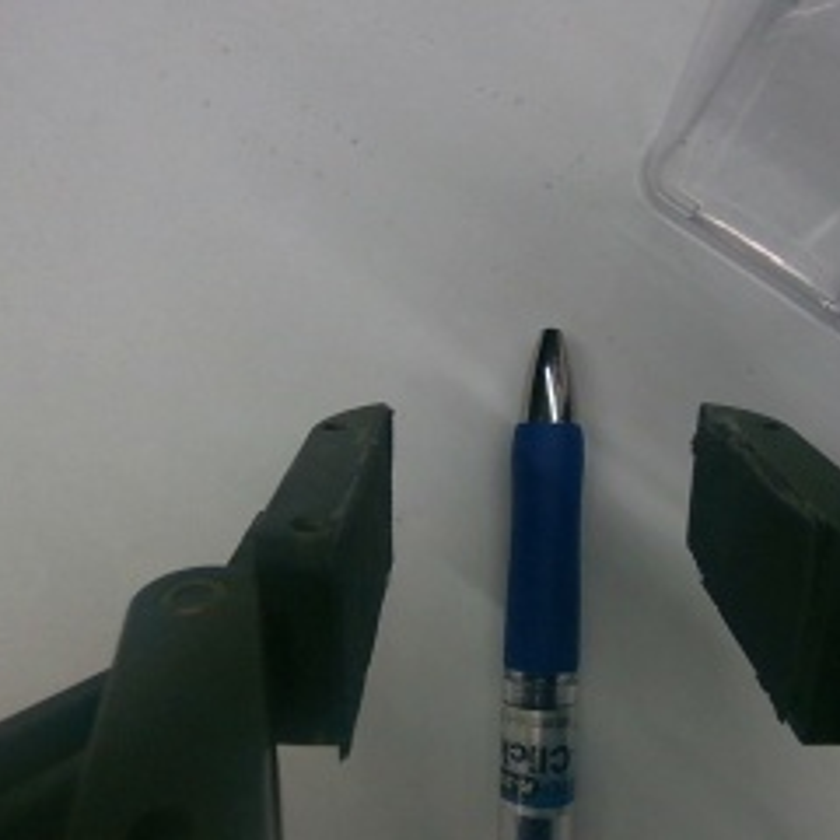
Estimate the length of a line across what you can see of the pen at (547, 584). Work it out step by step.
Physical span ≈ 1.1 cm
Edges: (510, 583), (580, 586)
Apparent span = √((580 - 510)² + (586 - 583)²) = 70 px
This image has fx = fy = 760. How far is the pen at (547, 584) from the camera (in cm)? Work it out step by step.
Depth = focal length · physical span / apparent span = 760 · 1.1 / 70 = 11.9 cm
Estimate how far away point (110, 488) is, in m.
0.13
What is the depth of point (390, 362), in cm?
13.4
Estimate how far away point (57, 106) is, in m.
0.14
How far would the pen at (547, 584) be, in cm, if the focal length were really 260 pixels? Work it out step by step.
Depth = focal length · physical span / apparent span = 260 · 1.1 / 70 = 4.1 cm
